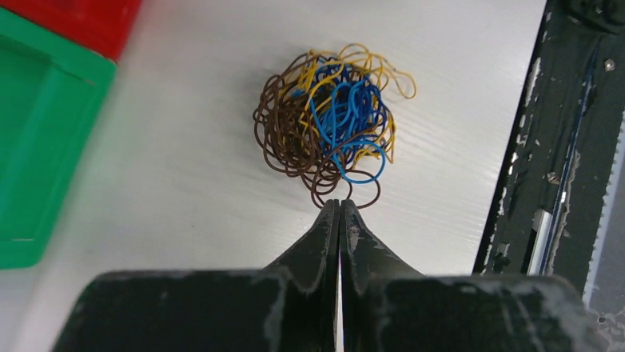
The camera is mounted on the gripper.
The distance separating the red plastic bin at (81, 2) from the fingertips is 17.0 centimeters.
